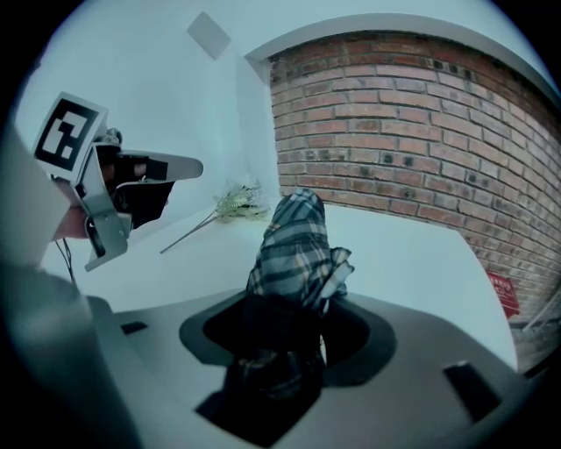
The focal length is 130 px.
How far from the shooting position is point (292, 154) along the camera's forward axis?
60.3 centimetres

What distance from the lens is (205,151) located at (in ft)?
1.63

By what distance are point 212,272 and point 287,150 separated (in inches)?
24.30

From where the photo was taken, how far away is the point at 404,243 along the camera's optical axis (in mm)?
211

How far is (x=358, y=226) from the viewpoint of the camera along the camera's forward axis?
0.913 ft

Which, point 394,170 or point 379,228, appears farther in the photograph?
point 394,170

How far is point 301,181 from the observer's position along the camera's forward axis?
2.100 feet

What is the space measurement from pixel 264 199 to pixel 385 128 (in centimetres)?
51.4

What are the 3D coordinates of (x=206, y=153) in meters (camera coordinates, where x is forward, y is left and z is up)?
(0.503, 0.346, 0.318)

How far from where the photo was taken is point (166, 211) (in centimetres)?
41.3

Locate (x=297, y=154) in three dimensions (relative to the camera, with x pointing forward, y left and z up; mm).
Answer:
(589, -67, 331)

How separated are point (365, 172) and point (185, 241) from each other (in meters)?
0.65

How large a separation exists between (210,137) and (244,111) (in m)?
0.19

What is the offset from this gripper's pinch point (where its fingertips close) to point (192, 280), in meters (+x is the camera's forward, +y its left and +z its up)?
(0.073, 0.140, -0.038)

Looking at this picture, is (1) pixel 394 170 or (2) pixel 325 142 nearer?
(1) pixel 394 170

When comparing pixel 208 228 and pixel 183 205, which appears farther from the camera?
pixel 183 205

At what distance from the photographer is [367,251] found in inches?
8.19

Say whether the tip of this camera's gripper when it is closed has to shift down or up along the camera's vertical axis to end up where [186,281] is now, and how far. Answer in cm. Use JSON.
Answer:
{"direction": "down", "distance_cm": 4.1}

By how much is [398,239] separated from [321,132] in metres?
0.50

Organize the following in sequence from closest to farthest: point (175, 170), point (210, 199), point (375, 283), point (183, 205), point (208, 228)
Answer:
point (175, 170), point (375, 283), point (208, 228), point (183, 205), point (210, 199)

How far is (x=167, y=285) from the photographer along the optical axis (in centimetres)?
16.6

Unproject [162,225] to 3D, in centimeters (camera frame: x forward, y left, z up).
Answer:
(40.5, 46.5, -0.7)

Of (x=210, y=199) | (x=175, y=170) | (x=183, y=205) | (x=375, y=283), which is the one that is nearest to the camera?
(x=175, y=170)

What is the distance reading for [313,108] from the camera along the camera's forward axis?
453 mm

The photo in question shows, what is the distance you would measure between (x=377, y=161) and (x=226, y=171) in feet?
2.17

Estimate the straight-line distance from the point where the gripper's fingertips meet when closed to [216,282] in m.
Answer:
0.12

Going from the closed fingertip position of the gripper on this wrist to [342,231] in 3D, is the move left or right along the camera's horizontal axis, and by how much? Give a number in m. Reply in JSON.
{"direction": "right", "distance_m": 0.132}
